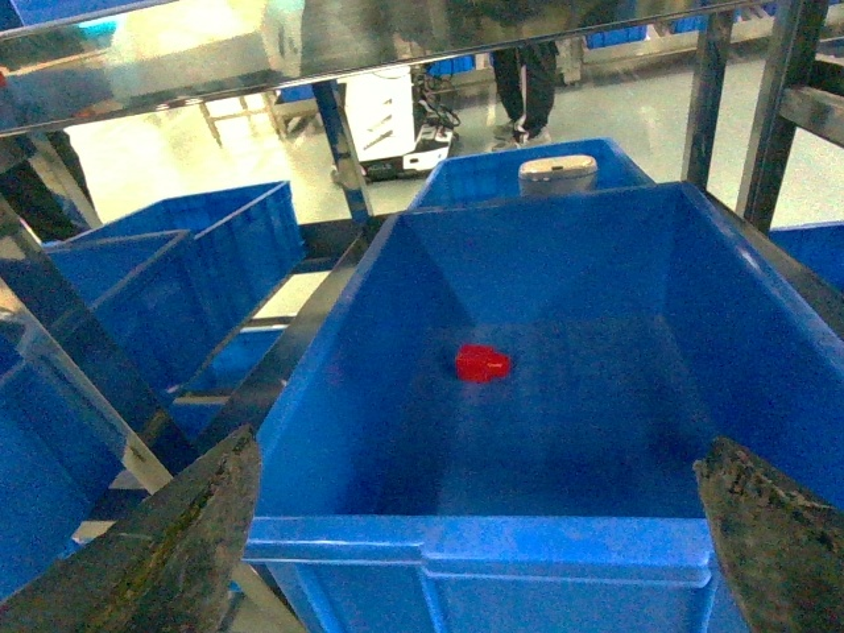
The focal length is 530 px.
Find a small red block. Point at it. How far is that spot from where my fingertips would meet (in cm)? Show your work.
Where the fingertips would meet: at (477, 448), depth ~ 10.1 cm
Small red block: at (483, 363), depth ~ 62.0 cm
Ahead = object depth - fingertip depth = 62.0 - 10.1 = 51.9 cm
Right of the fingertips ~ 5.3 cm
Down from the fingertips ~ 1.7 cm
Distance = sqrt(ahead**2 + right**2 + down**2) = sqrt(51.9**2 + 5.3**2 + 1.7**2) = 52.2 cm
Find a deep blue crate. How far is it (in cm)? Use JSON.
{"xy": [528, 541], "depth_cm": 22.8}
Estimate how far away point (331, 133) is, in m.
0.964
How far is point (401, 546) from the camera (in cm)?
24.0
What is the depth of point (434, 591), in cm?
26.4
